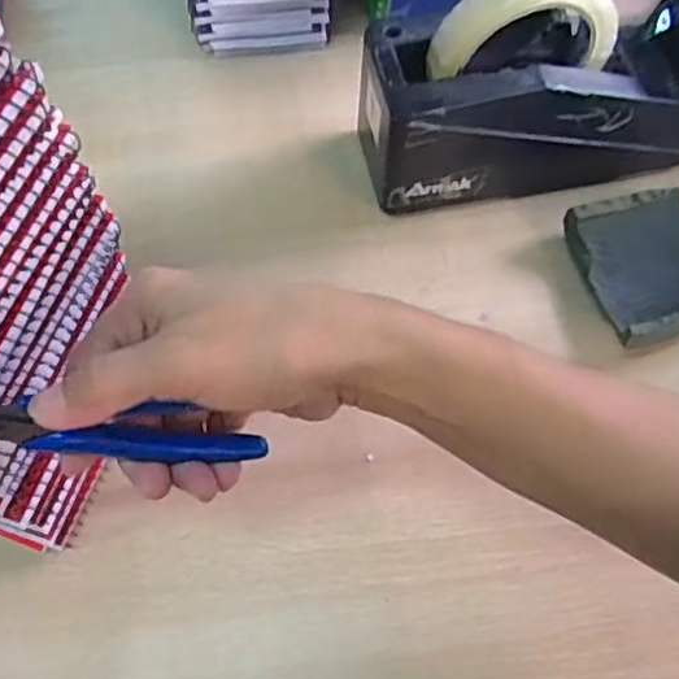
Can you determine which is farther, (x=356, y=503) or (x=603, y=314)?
(x=603, y=314)

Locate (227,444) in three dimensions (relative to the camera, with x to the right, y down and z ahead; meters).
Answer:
(-0.045, 0.042, 0.298)

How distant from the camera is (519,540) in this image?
0.393m

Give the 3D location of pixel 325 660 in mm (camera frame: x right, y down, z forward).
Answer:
(-7, 154, 361)

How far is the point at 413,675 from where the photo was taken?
1.173 ft

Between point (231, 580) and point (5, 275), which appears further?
point (231, 580)

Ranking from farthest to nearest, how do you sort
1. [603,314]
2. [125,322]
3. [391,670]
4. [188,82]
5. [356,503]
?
[188,82] > [603,314] > [356,503] > [391,670] > [125,322]

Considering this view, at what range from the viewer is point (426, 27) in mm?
433

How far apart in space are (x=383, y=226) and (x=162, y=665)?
28.5 cm

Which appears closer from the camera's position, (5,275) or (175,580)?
(5,275)

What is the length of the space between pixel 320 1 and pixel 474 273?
0.728ft

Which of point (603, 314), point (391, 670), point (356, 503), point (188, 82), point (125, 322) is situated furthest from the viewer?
point (188, 82)

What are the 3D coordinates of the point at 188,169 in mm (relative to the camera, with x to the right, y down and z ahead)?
(-101, -114, 503)

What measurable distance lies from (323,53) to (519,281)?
0.224 meters

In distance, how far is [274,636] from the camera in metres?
0.365

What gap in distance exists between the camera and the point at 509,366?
0.262 meters

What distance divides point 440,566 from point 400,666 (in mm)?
53

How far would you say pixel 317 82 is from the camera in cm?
53.4

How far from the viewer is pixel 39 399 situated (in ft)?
0.810

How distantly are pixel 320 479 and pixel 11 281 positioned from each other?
19.0cm

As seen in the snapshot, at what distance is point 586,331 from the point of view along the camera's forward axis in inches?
17.52

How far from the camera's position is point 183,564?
1.230 feet
